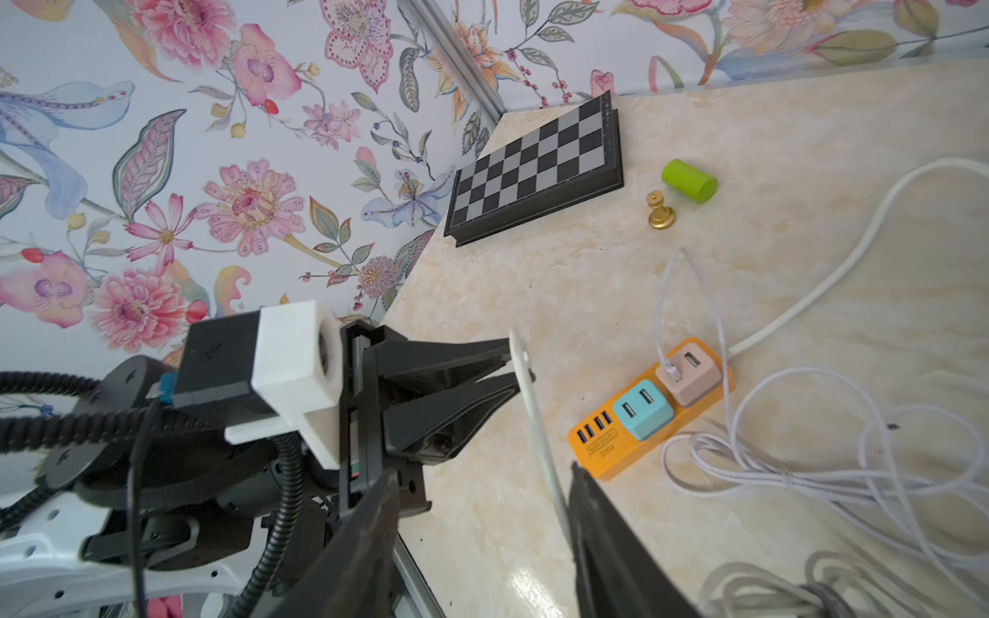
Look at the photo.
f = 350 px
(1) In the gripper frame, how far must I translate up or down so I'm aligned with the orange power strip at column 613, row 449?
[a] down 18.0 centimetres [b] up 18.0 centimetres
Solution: a
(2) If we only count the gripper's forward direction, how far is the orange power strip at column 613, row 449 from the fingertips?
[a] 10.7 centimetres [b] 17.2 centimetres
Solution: b
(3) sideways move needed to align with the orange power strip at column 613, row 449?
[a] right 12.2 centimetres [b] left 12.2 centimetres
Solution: a
